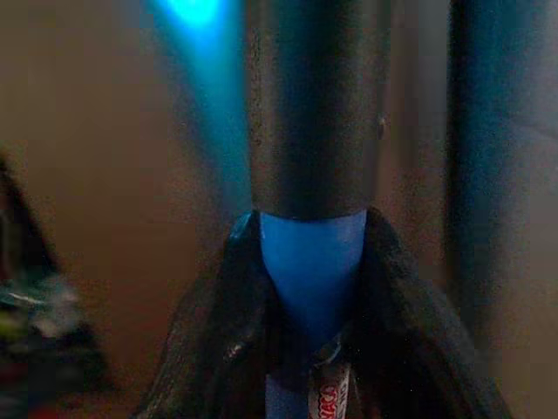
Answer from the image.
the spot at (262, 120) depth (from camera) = 0.062 m
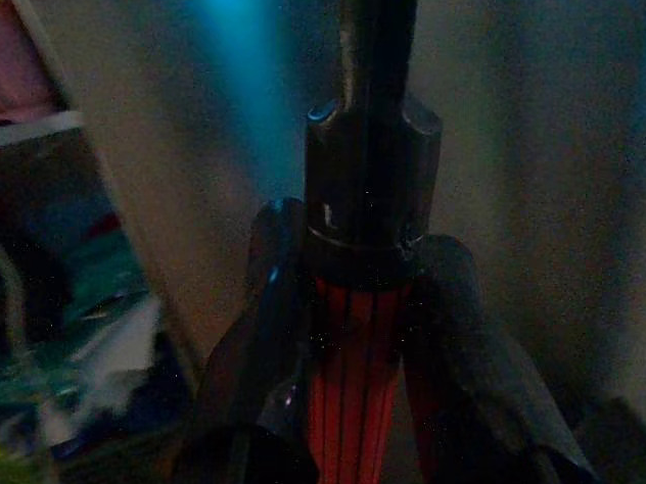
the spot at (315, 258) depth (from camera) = 0.074 m
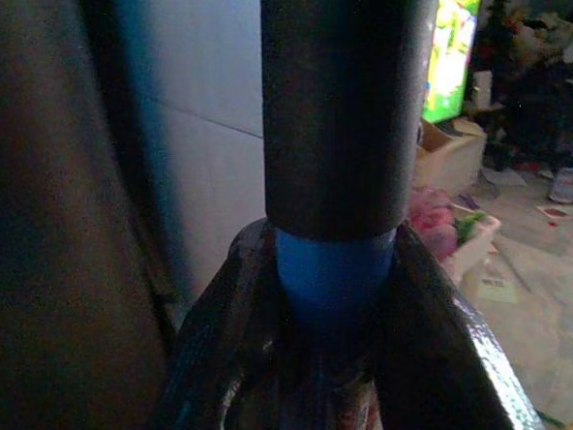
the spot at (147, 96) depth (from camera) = 0.616 m
